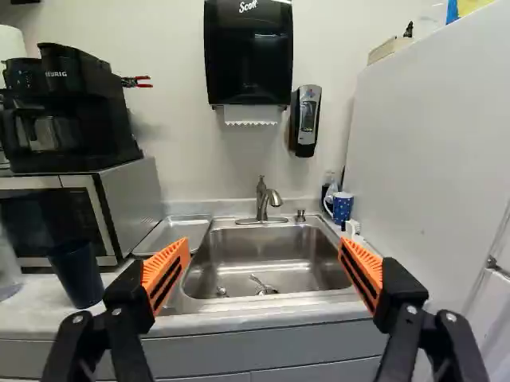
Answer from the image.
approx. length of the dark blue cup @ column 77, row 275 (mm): 171
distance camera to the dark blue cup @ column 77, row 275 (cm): 45
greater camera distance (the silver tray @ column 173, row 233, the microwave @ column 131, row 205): silver tray
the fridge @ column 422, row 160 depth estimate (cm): 51
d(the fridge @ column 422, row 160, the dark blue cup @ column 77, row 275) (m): 0.93
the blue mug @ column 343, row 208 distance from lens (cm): 86
